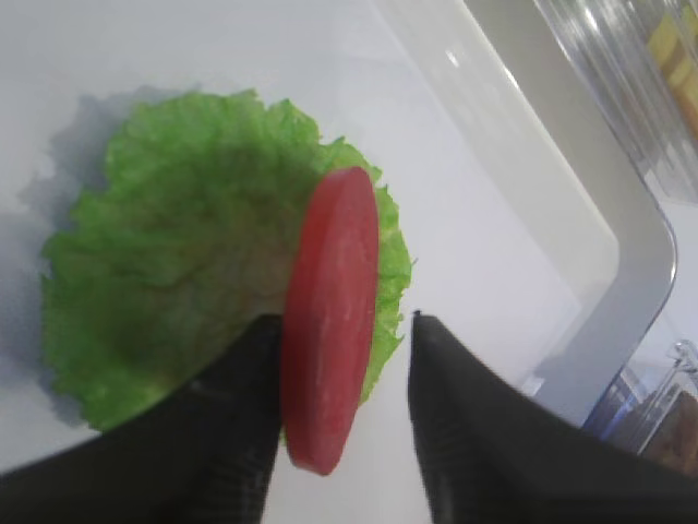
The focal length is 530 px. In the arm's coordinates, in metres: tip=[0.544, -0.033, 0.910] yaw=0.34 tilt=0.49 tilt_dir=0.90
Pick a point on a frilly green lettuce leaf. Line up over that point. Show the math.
Frilly green lettuce leaf: pixel (175, 284)
Going straight down, the gripper lands at: (276, 301)
Error right in the picture ≈ -0.031 m
Error up in the picture ≈ 0.008 m
Picture right, in the arm's axes = (cos(yaw), sin(yaw)) = (cos(0.34), sin(0.34)) = (0.943, 0.333)
Picture up, in the arm's axes = (-sin(yaw), cos(yaw)) = (-0.333, 0.943)
Move = error right · picture right + error up · picture up = -0.031 · (0.943, 0.333) + 0.008 · (-0.333, 0.943) = (-0.032, -0.003) m
Target = tip + move = (0.544, -0.033) + (-0.032, -0.003) = (0.512, -0.036) m
Distance to move = √((-0.032)² + (-0.003)²) = 0.032 m
Lined up already (within 0.02 m)? 0.032 ≥ 0.02, so no
